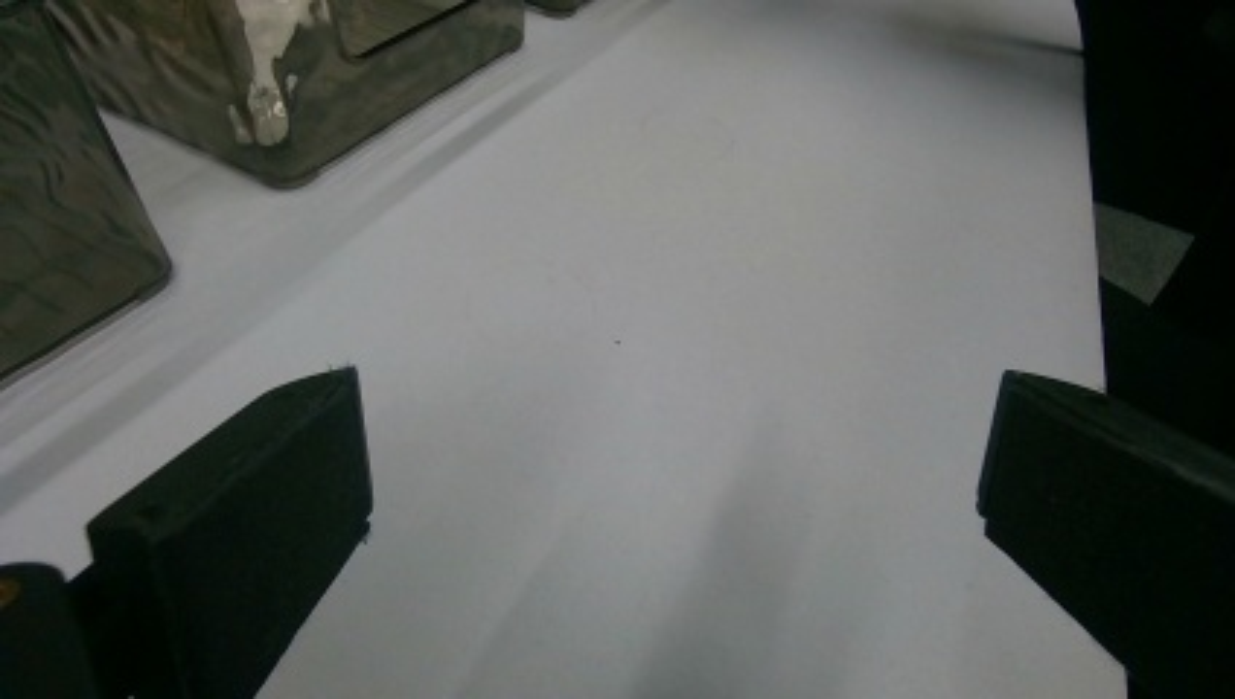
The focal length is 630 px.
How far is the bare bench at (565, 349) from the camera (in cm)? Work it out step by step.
Real span ≈ 31.1 cm
Opposite edges: (65, 349), (1099, 349)
Span in the image = 1099 - 65 = 1034 px
Depth = focal length * real span / span in the image = 630 * 31.1 / 1034 = 18.9 cm
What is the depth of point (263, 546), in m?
0.065
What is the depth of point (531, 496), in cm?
15.3
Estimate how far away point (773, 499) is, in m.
0.161
